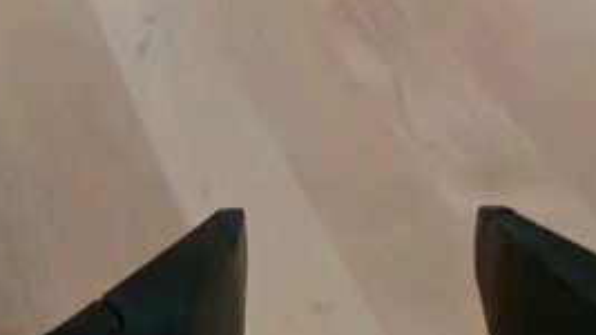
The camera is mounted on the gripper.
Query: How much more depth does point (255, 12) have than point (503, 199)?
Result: ~7.0 cm.
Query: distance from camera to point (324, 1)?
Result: ~35.3 cm.
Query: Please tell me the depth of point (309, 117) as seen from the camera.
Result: ~31.0 cm.
